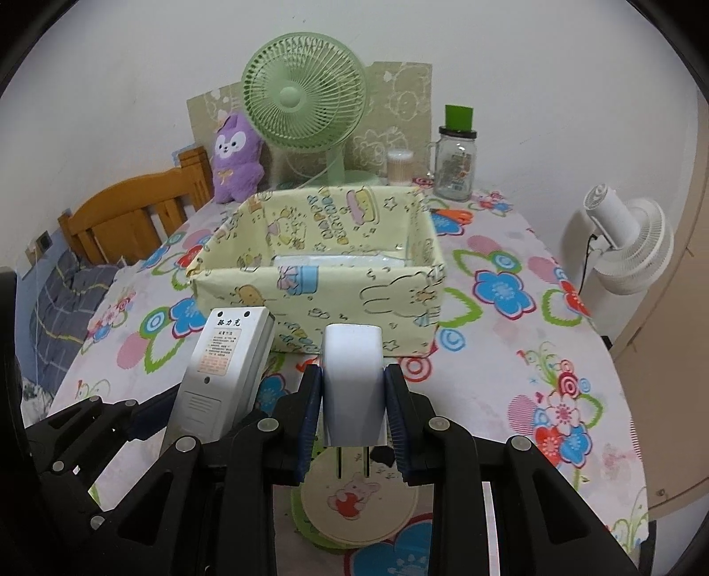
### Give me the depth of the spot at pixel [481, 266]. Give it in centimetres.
~31.9 centimetres

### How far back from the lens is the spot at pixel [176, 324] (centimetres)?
~28.3 centimetres

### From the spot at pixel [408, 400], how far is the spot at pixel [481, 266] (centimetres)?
~28.2 centimetres

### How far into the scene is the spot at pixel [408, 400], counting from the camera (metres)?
~0.091 metres

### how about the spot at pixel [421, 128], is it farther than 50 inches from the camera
no

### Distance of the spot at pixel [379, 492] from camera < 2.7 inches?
no

